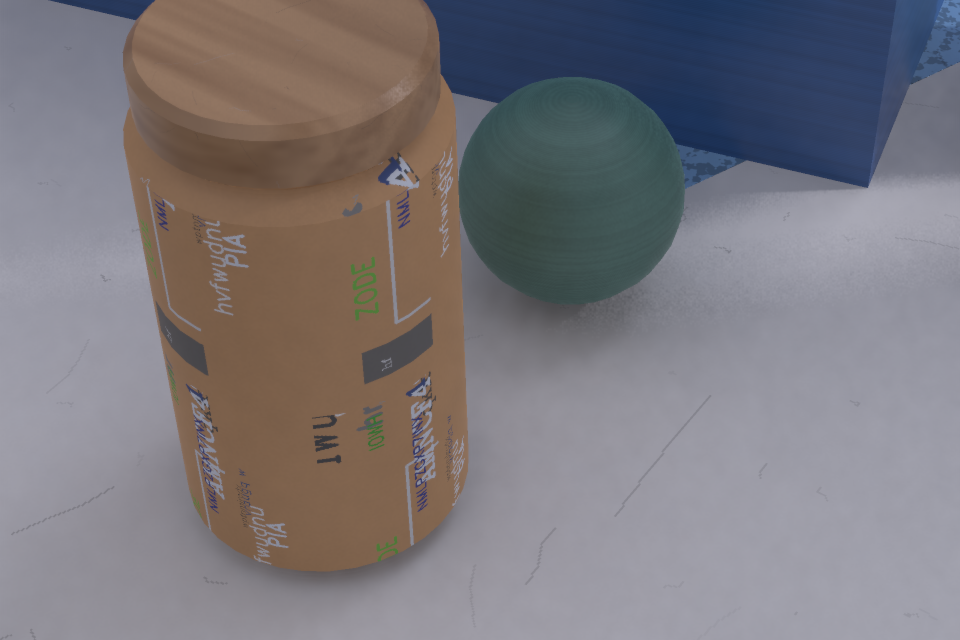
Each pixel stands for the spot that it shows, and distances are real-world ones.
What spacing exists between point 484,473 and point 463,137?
12.8 centimetres

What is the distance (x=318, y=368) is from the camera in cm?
37.8

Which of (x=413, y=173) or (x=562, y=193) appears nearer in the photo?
(x=413, y=173)

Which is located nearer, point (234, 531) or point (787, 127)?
point (234, 531)

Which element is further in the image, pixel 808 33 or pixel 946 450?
pixel 808 33

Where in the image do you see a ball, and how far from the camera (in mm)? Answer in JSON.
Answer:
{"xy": [571, 190], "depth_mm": 450}

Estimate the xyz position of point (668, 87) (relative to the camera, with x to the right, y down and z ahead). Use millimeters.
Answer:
(52, -64, 524)

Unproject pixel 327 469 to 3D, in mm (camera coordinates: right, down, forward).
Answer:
(-32, 31, 398)

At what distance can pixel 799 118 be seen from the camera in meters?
0.514

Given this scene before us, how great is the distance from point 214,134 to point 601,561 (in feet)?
0.471

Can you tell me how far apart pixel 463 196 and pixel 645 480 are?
0.083 meters

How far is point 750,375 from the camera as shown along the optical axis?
18.51 inches

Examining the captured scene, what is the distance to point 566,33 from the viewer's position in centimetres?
52.6

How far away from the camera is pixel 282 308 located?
0.366 meters

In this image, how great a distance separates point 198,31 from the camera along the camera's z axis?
36.3 centimetres

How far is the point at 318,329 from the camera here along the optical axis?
0.371 metres

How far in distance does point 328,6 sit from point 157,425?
0.447 feet

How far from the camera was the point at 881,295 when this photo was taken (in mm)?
490
